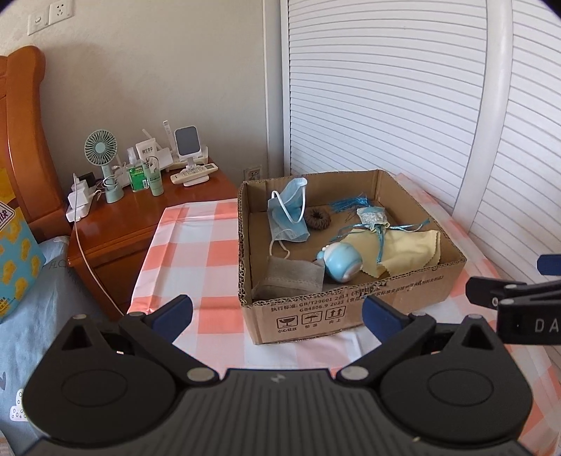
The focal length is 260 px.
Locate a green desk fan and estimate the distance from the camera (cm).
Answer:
(102, 154), 57.4 cm

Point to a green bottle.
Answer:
[137, 175]

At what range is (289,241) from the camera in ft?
1.234

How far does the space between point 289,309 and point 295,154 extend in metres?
0.865

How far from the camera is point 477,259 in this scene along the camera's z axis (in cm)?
33.6

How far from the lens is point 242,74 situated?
2.685ft

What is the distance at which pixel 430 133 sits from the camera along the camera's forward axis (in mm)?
466

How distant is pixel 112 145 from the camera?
1.909 feet

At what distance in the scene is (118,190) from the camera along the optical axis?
0.642 metres

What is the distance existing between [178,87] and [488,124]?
87.1 cm

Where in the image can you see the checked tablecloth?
(196, 245)

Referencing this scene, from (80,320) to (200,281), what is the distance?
26.6 cm

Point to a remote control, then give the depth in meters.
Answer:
(194, 172), 0.676 meters

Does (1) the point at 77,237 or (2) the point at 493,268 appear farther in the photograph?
(1) the point at 77,237

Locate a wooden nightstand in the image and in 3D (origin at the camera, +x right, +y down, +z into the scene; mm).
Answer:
(140, 224), at (-317, -22, 545)

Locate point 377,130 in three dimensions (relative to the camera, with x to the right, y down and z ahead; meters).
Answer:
(0.255, -0.265, 0.598)

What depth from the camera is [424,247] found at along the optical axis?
29.4 centimetres

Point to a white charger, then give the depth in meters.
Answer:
[79,200], 0.562 meters

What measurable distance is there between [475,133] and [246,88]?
78.5 cm

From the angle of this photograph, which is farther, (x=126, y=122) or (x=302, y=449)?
(x=126, y=122)

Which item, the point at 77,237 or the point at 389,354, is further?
the point at 77,237

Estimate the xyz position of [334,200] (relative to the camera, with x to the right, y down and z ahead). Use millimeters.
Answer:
(100, -60, 452)

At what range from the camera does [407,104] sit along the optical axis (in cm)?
48.4
